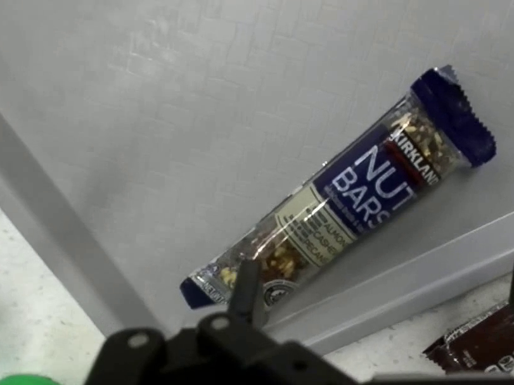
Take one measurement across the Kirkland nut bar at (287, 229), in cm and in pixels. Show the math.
True size ≈ 16.1 cm
Endpoints: (185, 298), (470, 107)
Size in the image = √((470 − 185)² + (298 − 107)²) = 343 px
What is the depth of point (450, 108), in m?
0.192
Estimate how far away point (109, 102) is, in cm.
20.6
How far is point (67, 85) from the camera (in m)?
0.204
